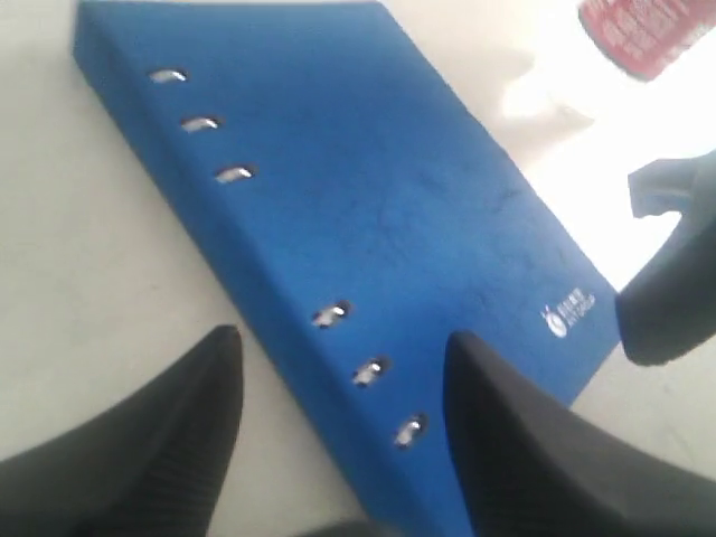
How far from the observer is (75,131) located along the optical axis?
0.173 m

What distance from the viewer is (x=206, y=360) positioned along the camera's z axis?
0.097m

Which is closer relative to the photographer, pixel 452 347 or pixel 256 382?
pixel 452 347

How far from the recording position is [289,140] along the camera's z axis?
169 mm

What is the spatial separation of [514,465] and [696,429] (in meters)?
0.207

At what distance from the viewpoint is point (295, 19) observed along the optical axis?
199 mm

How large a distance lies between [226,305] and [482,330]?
78 mm

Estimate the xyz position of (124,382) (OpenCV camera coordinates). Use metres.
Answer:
(-0.060, 0.036, 0.144)

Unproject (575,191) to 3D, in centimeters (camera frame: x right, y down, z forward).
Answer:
(11.3, -2.7, 28.4)

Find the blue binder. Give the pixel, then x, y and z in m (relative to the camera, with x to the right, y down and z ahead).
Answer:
(382,190), at (0.008, -0.017, 0.177)

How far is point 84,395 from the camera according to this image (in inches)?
5.45

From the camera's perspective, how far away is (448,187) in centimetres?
19.4

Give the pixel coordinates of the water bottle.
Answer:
(641, 25)

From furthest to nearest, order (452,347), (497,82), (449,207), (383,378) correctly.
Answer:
(497,82), (449,207), (383,378), (452,347)

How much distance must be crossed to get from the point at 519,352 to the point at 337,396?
0.209 feet

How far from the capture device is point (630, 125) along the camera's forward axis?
348 mm

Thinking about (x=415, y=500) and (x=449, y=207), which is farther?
(x=449, y=207)

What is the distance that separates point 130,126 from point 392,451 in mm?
117

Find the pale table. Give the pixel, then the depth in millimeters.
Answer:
[78,258], 154 millimeters

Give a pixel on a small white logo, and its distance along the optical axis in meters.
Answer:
(567, 313), 0.191 meters

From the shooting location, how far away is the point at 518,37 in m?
0.339
